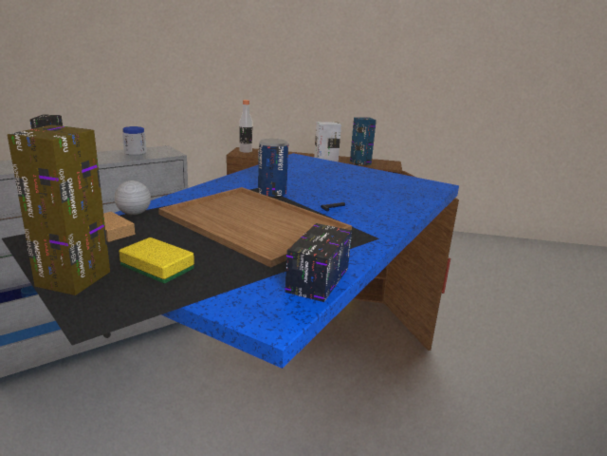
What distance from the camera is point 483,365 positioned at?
1.901 m

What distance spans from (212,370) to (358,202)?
1.036 metres

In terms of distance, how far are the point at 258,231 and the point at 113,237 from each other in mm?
252

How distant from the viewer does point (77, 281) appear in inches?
25.46

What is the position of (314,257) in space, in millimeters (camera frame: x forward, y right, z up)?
(647, 15, -41)

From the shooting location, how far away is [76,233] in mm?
631

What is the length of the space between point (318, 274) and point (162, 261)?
0.756ft

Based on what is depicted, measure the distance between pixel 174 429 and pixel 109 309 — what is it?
105.1 cm

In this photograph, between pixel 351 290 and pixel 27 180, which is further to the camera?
pixel 351 290

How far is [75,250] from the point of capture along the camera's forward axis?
24.95 inches

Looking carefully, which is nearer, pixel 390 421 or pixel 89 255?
pixel 89 255

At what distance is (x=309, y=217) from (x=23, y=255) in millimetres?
507

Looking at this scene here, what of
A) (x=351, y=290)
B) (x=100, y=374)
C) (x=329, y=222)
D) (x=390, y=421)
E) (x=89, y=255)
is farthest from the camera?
(x=100, y=374)

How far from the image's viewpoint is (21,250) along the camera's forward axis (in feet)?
2.511

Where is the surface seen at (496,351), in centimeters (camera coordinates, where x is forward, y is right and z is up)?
(199.4, 80.9, -51.5)

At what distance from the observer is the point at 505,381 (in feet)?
5.961

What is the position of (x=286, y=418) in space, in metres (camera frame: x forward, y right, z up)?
(1.583, -0.055, -0.633)

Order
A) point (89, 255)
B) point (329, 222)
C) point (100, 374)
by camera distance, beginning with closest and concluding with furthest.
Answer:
point (89, 255) → point (329, 222) → point (100, 374)

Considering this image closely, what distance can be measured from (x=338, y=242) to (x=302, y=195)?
426 mm

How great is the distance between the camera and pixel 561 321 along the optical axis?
2.235 meters

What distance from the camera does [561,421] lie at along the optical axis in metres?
1.639

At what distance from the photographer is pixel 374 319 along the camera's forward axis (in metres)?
2.165

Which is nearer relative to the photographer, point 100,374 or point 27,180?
point 27,180
